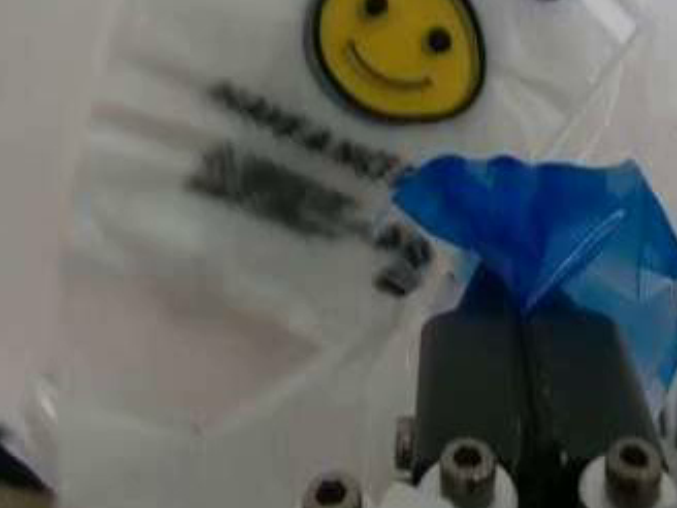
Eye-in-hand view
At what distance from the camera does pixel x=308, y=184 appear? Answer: 0.520 m.
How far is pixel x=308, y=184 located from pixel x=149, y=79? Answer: 0.122 m.
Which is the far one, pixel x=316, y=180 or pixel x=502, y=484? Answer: Pixel x=316, y=180.
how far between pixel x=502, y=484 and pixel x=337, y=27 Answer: 0.398 m.
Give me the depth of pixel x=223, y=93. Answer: 0.475 m.
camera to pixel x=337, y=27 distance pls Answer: 0.463 m.
